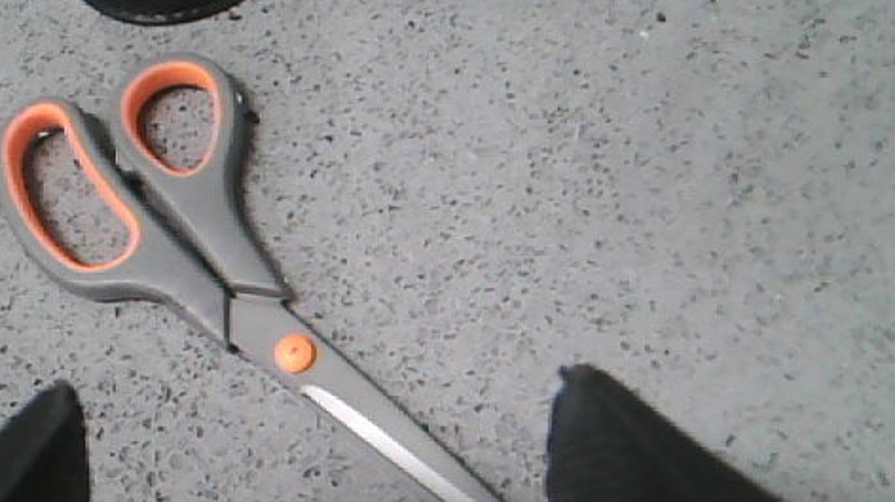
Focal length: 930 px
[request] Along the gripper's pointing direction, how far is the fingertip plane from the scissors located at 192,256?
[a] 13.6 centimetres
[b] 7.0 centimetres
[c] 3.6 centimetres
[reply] [a]
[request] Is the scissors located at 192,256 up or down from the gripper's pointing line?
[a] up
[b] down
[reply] [b]
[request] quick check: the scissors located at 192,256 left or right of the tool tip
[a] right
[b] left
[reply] [b]
